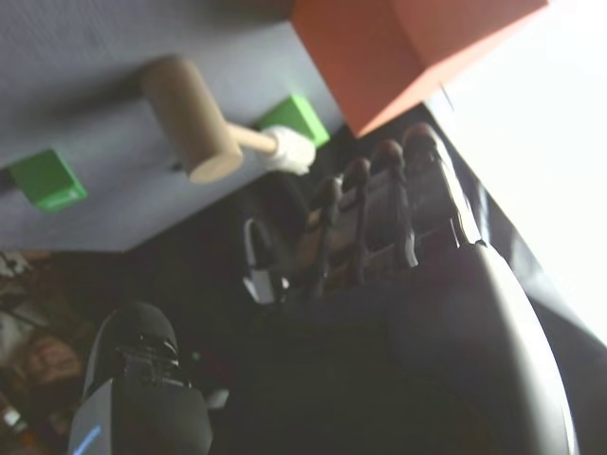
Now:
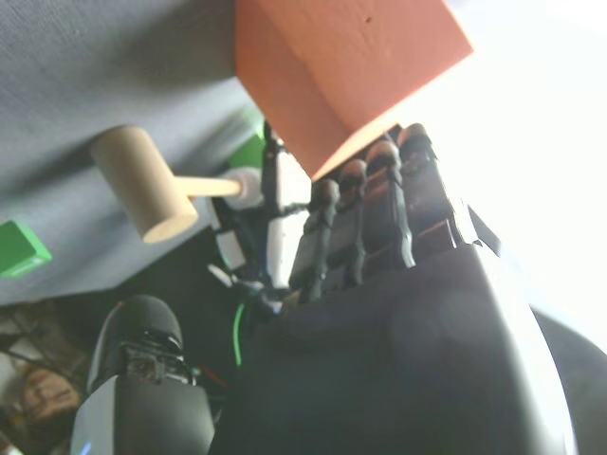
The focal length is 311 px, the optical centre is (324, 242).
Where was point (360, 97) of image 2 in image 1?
[436, 34]
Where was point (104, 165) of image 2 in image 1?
[154, 96]
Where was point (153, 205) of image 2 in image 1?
[203, 139]
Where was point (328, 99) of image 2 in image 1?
[404, 32]
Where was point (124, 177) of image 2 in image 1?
[176, 109]
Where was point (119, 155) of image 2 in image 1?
[171, 86]
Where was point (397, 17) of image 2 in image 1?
out of view
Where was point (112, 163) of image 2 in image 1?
[164, 93]
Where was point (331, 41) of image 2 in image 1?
out of view
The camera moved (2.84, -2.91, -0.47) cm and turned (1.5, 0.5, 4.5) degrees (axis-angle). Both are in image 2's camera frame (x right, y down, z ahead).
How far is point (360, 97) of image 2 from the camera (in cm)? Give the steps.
In image 1: (436, 34)
Lens distortion: small
With the camera's turn undone = (436, 34) rotated by (-1.5, -0.5, -4.5) degrees = (415, 38)
Parallax in y = 38 - 97 = -59 px
Pixels from centre = 38 - 242 = -204 px
Depth = (focal length * move down - pixels from centre * move ahead) / parallax = (311 * (-2.91) - (-204) * (-0.47)) / (-59) = (-905.01 - 95.88) / (-59) = -1000.89 / (-59) = 17.0 cm
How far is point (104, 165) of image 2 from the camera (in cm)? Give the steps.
In image 1: (154, 96)
Lens distortion: small
With the camera's turn undone = (154, 96) rotated by (-1.5, -0.5, -4.5) degrees = (142, 119)
Parallax in y = 119 - 165 = -46 px
Pixels from centre = 119 - 242 = -123 px
Depth = (focal length * move down - pixels from centre * move ahead) / parallax = (311 * (-2.91) - (-123) * (-0.47)) / (-46) = (-905.01 - 57.81) / (-46) = -962.82 / (-46) = 20.9 cm
